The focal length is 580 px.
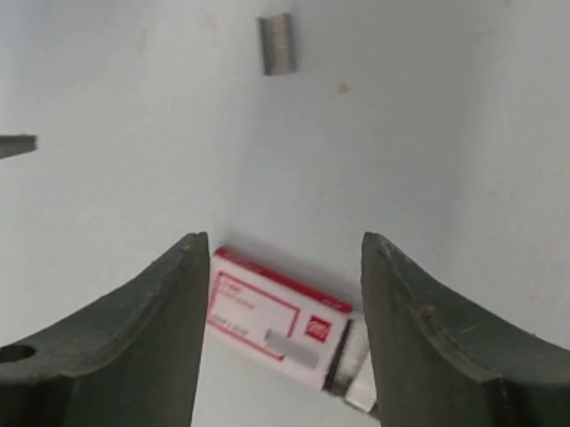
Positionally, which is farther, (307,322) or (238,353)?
(238,353)

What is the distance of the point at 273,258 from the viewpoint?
0.886ft

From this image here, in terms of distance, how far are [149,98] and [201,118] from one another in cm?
3.1

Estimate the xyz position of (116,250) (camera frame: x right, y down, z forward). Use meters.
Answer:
(-0.088, 0.019, 0.307)

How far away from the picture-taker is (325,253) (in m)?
0.260

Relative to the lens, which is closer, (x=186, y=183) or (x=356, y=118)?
(x=356, y=118)

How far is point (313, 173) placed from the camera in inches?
10.12

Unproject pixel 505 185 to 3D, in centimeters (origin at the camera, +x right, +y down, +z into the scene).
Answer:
(8.6, -1.1, 22.6)

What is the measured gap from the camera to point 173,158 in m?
0.285

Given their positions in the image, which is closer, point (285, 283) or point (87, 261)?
point (285, 283)

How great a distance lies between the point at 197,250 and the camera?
13.2 cm

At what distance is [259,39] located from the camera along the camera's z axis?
25.7 centimetres

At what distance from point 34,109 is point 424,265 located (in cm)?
22.4

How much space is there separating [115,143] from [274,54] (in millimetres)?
100

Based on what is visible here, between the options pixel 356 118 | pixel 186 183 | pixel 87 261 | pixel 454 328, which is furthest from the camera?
pixel 87 261

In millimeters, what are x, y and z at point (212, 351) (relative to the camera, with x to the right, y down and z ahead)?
(-36, 68, 291)

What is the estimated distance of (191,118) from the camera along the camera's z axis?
0.278 m

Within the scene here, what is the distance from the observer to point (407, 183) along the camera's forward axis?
241mm

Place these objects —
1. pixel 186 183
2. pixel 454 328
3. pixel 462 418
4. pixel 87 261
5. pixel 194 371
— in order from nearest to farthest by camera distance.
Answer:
pixel 462 418 → pixel 454 328 → pixel 194 371 → pixel 186 183 → pixel 87 261

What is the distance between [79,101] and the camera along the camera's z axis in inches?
11.97

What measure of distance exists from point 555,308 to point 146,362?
0.187 m

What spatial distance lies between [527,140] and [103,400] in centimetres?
19.7

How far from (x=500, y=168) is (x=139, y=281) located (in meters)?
0.165
